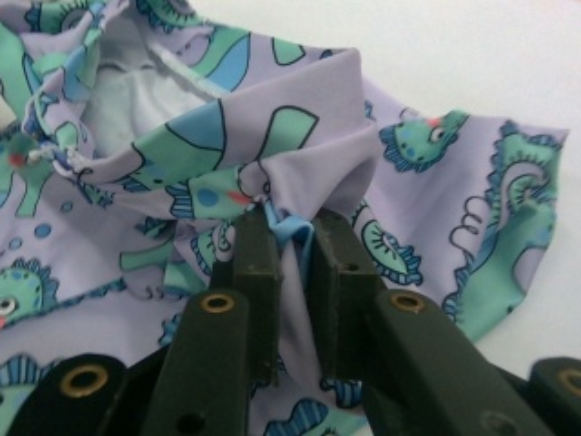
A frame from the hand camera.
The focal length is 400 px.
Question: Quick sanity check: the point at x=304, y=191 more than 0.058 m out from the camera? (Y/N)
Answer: Y

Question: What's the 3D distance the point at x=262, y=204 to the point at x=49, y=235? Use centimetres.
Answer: around 12.8 cm

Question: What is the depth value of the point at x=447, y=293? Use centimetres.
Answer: around 16.1 cm

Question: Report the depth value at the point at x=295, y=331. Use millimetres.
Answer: around 90 mm

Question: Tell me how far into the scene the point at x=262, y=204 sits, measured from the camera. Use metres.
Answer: around 0.121 m

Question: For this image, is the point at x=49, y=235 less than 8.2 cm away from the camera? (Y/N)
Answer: N

